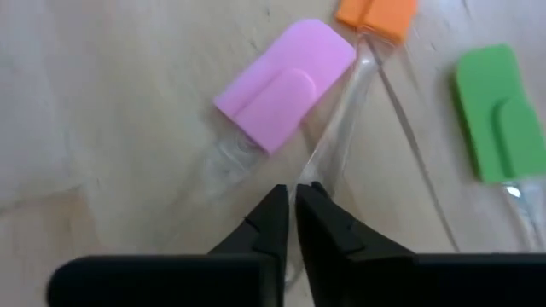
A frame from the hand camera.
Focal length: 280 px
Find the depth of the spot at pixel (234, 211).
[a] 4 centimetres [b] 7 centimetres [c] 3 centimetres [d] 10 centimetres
[d]
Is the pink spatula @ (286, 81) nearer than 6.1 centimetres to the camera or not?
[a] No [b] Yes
[a]
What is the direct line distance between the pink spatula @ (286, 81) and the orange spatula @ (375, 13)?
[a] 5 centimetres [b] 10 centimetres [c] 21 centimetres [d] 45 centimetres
[a]
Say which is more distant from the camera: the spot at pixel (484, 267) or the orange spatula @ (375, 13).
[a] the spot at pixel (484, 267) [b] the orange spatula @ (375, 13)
[b]
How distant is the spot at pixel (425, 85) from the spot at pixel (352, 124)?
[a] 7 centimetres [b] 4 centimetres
[b]
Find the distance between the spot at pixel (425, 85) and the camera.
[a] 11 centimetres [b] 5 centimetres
[a]
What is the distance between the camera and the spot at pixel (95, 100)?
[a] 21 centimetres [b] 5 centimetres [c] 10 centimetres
[c]
